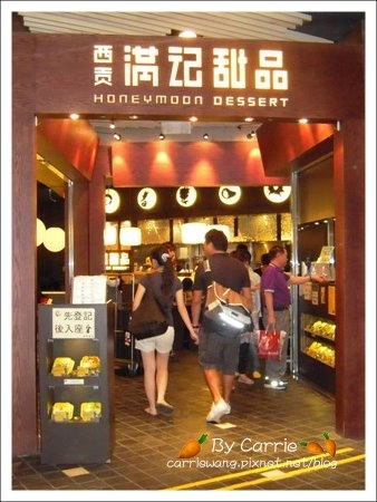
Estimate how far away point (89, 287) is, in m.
3.00
